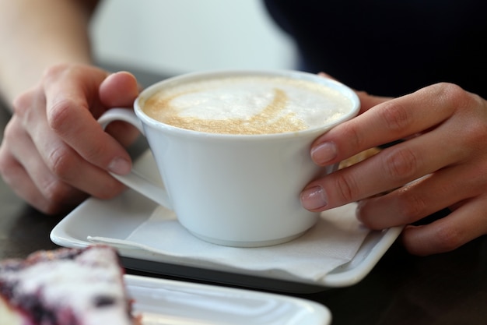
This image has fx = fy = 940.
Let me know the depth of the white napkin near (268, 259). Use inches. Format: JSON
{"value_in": 16.4}
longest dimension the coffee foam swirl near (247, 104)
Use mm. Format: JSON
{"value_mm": 99}
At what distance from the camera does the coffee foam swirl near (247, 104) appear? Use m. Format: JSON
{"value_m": 0.449}
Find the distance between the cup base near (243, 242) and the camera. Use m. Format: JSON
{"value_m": 0.427}
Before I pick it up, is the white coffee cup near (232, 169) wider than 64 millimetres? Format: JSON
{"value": true}
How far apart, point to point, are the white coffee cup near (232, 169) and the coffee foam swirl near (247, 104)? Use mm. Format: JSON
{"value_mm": 53}
